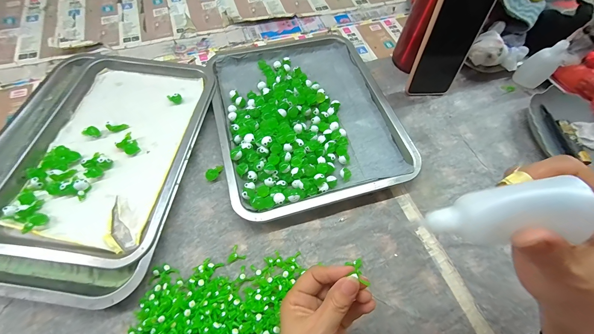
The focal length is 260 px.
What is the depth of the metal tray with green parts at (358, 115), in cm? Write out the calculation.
Edges: (228, 189), (418, 150)
Physical size: about 30.6 cm
Size in the image = sqrt((418 - 228)^2 + (189 - 150)^2) = 194 px
Depth = focal length * physical size / size in the image = 260 * 30.6 / 194 = 41.0 cm
